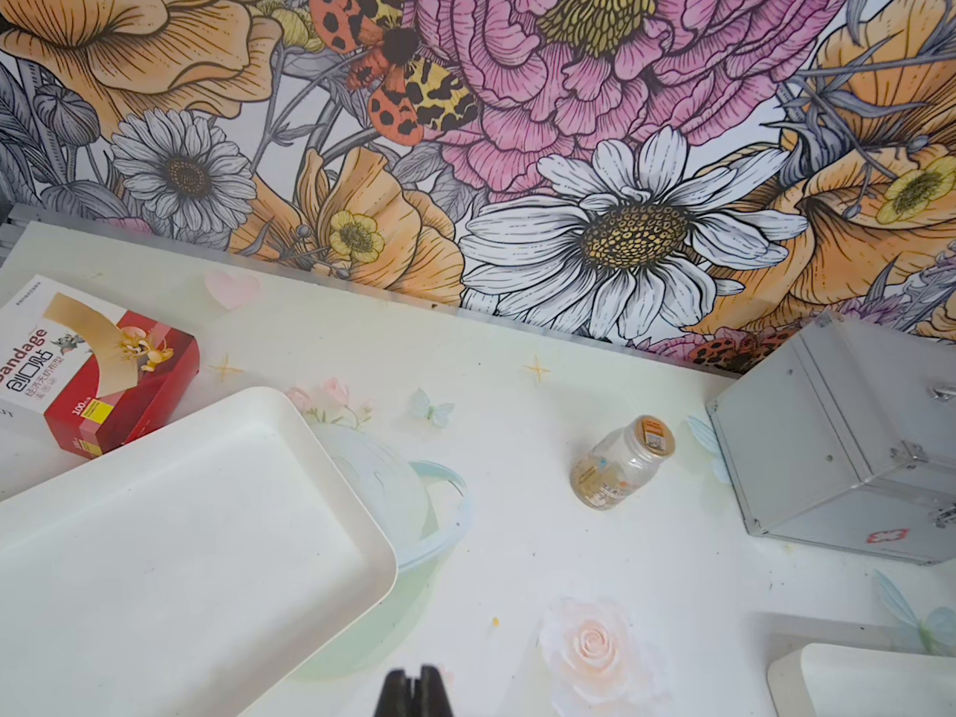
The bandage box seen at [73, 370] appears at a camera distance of 36.4 cm.
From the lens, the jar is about 43.8 cm away.
